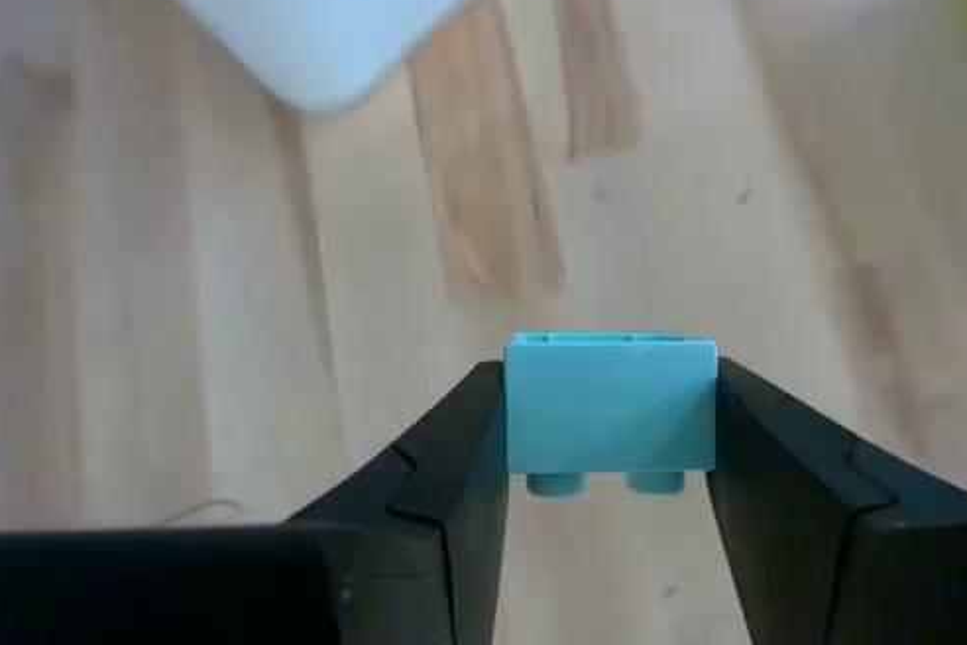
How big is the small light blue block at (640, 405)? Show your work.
True span ≈ 3.0 cm
Edges: (508, 405), (714, 405)
Span in the image = 714 − 508 = 206 px
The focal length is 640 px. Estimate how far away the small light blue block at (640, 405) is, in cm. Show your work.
Depth = focal length × true span ÷ span in the image = 640 × 3.0 ÷ 206 = 9.3 cm
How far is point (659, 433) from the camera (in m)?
0.094
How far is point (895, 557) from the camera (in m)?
0.058
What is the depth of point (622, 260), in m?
0.235
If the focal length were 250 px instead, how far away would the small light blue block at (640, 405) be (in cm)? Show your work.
Depth = focal length × true span ÷ span in the image = 250 × 3.0 ÷ 206 = 3.6 cm
